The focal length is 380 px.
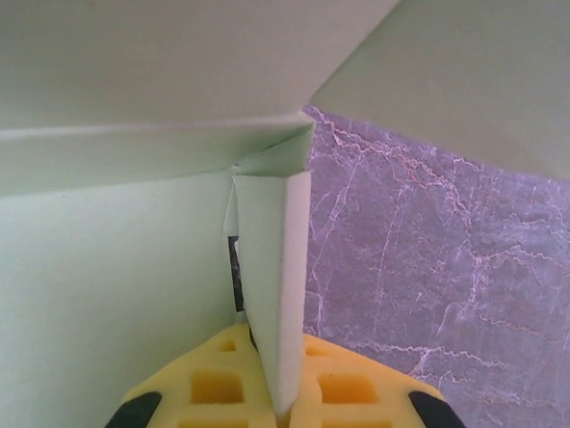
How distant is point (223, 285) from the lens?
3.83 inches

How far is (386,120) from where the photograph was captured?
0.126 metres

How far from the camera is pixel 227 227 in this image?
96 mm

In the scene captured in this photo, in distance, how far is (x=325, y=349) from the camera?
0.080m

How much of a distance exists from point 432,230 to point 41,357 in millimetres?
123

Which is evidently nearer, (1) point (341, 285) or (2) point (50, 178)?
(2) point (50, 178)

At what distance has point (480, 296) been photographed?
6.13 inches

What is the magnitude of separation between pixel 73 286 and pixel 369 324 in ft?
0.287

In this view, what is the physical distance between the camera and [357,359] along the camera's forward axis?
0.076 m

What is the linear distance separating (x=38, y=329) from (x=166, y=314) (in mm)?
26

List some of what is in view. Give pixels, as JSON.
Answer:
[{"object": "paper box", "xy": [275, 271]}]

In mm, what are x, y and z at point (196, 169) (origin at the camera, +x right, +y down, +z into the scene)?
(-21, -11, 91)

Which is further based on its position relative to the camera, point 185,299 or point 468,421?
point 468,421

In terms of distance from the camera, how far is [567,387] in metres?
0.201

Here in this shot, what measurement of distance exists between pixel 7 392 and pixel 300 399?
0.063 m

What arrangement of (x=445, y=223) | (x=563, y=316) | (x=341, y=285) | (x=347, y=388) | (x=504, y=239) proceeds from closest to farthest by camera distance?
(x=347, y=388) → (x=341, y=285) → (x=445, y=223) → (x=504, y=239) → (x=563, y=316)

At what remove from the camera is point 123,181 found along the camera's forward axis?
0.084 metres

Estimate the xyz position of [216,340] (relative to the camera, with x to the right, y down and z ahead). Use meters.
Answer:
(-0.015, 0.028, 0.084)
